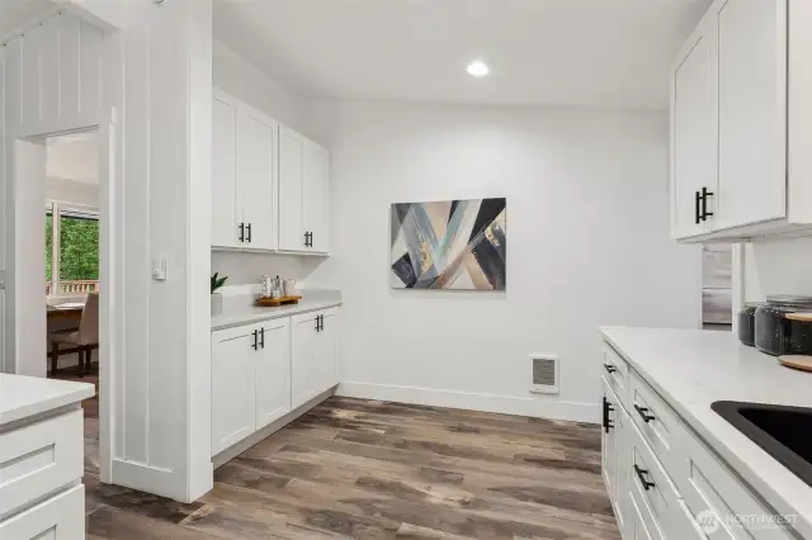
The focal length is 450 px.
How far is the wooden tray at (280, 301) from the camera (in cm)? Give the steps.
Edge pixels: (254, 301), (300, 300)
Real span ≈ 35.1 cm
Apparent span = √((300 - 254)² + (301 - 300)²) = 46 px
Depth = focal length × real span / apparent span = 450 × 35.1 / 46 = 343.4 cm
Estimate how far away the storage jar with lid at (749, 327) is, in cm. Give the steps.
Edge pixels: (749, 302), (744, 345)
Real span ≈ 17.6 cm
Apparent span = √((749 - 744)² + (345 - 302)²) = 43 px
Depth = focal length × real span / apparent span = 450 × 17.6 / 43 = 184.2 cm
